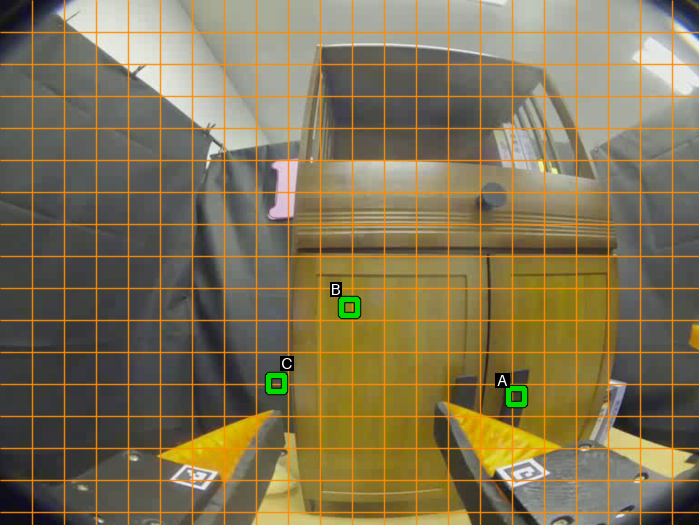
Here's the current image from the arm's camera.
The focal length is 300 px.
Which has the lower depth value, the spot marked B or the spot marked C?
spot marked B

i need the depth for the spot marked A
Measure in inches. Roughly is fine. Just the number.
14

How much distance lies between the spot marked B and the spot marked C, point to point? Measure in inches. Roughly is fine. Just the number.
34

